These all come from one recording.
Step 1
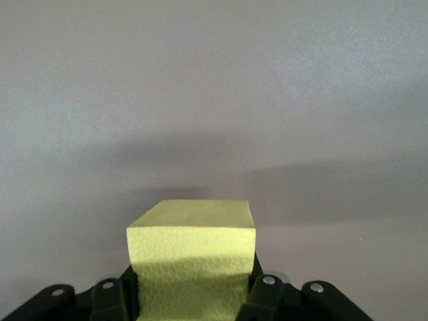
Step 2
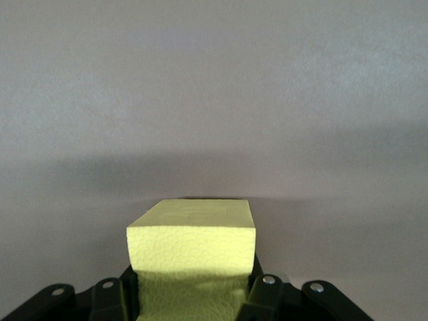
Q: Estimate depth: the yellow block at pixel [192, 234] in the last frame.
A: Approx. 115 millimeters
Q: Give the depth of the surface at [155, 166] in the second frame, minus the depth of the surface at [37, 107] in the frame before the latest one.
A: -91 millimeters
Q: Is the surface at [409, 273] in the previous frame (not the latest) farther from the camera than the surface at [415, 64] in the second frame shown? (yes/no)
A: Yes
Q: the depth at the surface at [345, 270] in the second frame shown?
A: Approx. 188 millimeters
